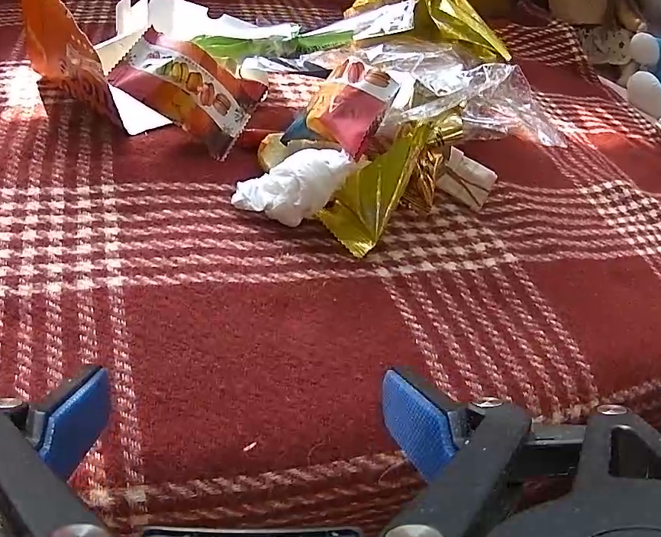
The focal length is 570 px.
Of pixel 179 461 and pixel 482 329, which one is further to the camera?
pixel 482 329

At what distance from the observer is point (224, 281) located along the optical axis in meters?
0.248

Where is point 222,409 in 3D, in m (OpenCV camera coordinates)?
(-0.038, 0.052, 0.200)

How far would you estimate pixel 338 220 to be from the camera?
29.0 centimetres

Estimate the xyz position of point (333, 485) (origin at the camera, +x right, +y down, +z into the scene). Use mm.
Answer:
(3, 80, 200)

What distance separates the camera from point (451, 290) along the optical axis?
0.278 meters

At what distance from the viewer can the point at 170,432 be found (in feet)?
0.616

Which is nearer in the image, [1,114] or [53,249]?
[53,249]

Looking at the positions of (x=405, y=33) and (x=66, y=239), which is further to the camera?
(x=405, y=33)

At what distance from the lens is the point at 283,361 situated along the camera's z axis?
22.4 cm

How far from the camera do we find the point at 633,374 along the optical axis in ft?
0.869

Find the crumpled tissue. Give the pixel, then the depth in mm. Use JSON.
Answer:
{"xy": [292, 191], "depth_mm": 268}

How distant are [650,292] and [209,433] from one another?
0.281 m

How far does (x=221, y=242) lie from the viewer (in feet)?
0.873

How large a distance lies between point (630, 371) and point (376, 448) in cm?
15.1

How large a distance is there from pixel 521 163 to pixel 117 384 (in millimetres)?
324

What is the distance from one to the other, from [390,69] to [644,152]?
1.084 feet

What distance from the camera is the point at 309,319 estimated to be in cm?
24.4
